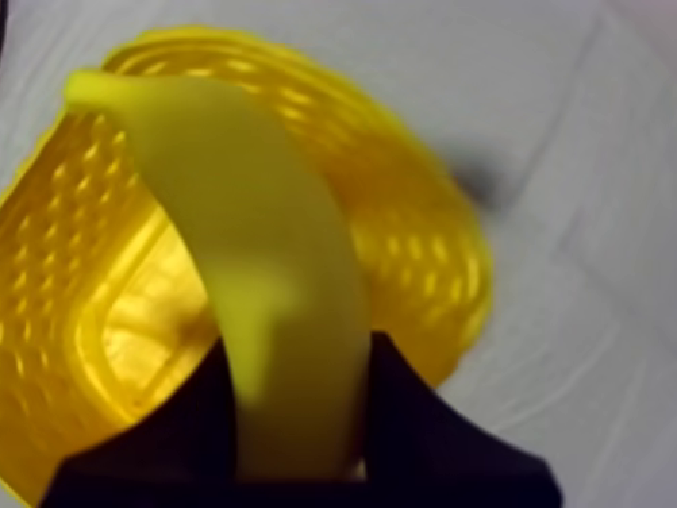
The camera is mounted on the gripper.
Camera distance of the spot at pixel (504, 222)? 12.1 inches
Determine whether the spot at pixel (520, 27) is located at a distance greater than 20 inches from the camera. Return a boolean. False
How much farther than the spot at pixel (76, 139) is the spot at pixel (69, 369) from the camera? 2.6 inches
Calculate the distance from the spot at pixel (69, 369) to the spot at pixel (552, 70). 13.7 inches
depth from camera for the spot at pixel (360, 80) 11.7 inches
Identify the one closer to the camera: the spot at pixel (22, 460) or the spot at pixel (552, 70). The spot at pixel (22, 460)
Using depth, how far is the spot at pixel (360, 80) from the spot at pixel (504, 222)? 4.8 inches
